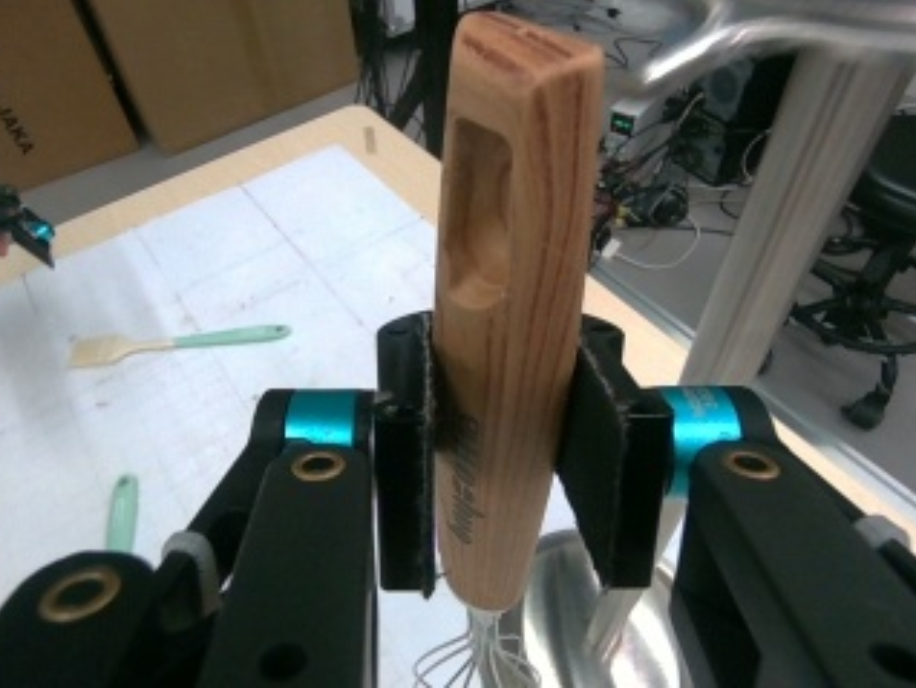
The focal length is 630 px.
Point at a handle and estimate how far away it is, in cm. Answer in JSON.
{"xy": [525, 102], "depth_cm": 6.9}
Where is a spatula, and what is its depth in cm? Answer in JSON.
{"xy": [96, 349], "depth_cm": 58.2}
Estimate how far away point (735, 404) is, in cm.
8.3
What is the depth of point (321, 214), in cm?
68.7
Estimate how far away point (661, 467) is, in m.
0.08
